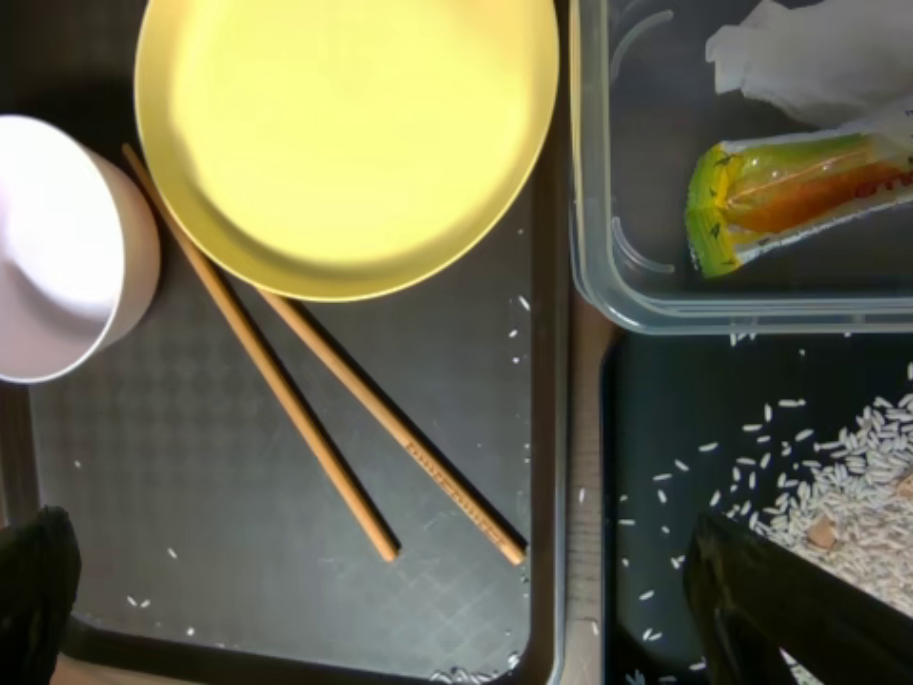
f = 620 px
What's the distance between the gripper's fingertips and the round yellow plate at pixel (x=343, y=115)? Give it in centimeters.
22.4
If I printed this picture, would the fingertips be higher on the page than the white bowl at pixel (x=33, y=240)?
no
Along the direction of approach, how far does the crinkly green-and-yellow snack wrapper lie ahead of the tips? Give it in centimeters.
15.0
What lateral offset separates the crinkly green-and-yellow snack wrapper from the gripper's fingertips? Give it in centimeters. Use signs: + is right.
14.5
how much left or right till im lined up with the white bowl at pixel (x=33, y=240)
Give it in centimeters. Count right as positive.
-18.2
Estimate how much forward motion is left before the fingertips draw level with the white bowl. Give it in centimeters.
24.5
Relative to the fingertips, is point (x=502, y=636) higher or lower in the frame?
lower
